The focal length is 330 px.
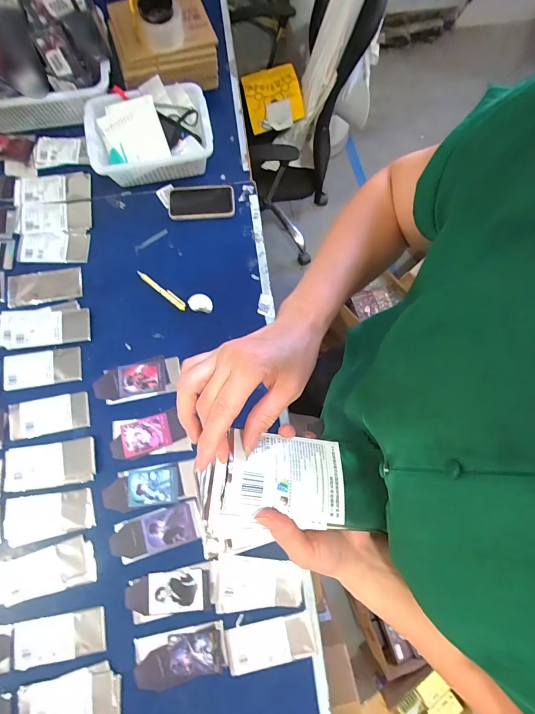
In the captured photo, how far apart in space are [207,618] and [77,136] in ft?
3.667

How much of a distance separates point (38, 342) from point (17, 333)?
47mm

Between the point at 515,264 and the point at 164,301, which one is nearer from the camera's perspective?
the point at 515,264

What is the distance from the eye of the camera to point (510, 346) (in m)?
0.187

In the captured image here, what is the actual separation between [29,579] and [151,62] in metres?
1.157

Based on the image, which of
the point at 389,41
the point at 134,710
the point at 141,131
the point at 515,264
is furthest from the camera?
the point at 389,41

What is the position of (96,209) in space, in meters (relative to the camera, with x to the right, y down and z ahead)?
(-0.410, -0.353, 0.798)

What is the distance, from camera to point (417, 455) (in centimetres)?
23.6

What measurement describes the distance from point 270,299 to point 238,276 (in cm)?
9.0

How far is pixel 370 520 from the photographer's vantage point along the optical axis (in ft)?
0.951

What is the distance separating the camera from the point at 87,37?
0.724 metres

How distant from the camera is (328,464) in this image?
0.294 meters

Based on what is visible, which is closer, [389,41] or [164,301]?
[164,301]

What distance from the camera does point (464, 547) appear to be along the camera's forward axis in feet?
0.669

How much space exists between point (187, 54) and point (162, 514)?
1061 millimetres

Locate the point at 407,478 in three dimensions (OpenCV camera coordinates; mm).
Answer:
(103, 89, 244)

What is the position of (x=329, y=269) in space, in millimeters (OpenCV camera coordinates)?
(60, -84, 320)

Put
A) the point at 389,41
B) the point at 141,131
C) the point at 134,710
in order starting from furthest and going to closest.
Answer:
the point at 389,41 → the point at 141,131 → the point at 134,710

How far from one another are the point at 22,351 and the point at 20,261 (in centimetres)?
21.8

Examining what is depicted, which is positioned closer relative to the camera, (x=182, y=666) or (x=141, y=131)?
(x=182, y=666)

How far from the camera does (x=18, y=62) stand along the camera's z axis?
0.748m

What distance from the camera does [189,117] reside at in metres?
0.787

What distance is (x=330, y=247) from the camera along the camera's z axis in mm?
336
